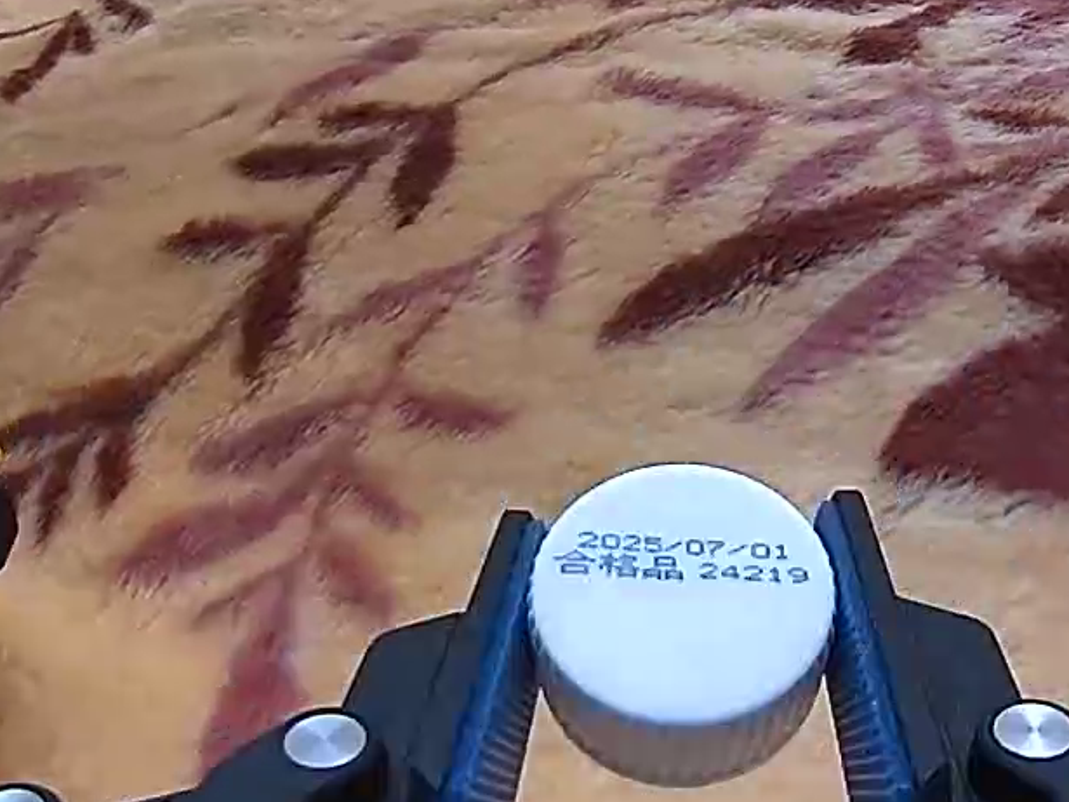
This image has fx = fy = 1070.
* **estimated depth of the white cap:** 3.9 inches
* **the white cap span across:** 1.1 inches
